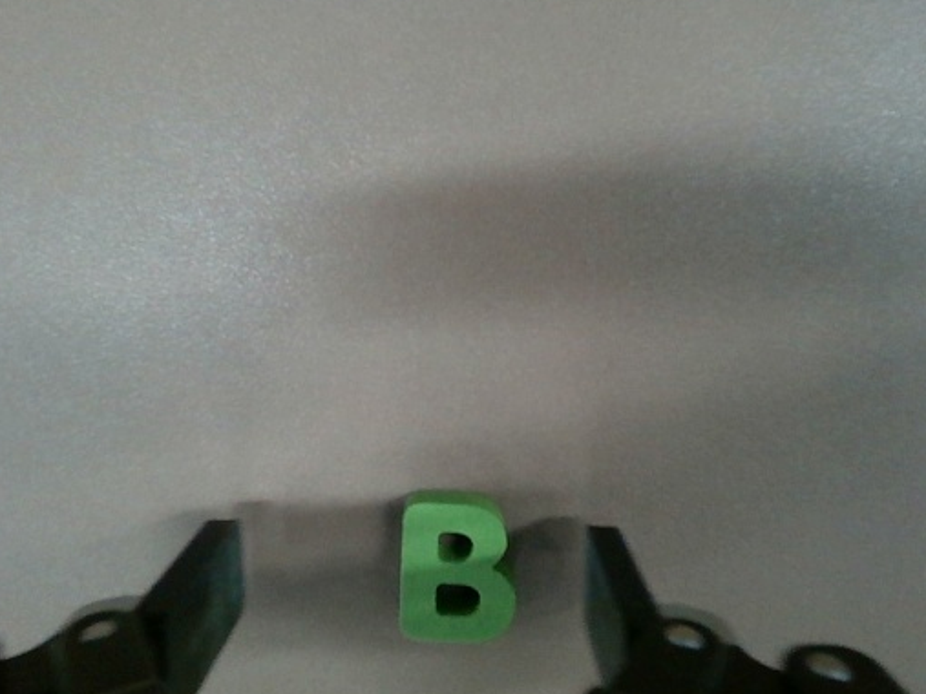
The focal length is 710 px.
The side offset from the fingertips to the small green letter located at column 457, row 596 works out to one centimetre to the right.
